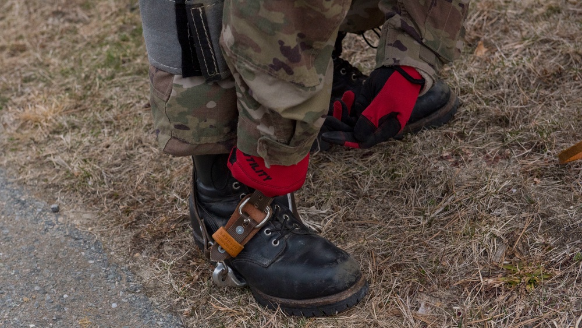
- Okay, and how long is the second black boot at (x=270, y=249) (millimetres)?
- About 304 mm, I think.
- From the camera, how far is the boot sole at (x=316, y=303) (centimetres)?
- 120.5 cm or so.
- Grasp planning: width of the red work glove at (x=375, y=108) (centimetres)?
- Close to 9.7 cm.
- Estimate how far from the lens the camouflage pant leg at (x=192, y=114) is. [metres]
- I'd estimate 1.164 m.
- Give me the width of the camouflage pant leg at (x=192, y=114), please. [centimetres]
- Just about 14.9 cm.
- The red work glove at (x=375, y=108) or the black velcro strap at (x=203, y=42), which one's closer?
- Going with the black velcro strap.
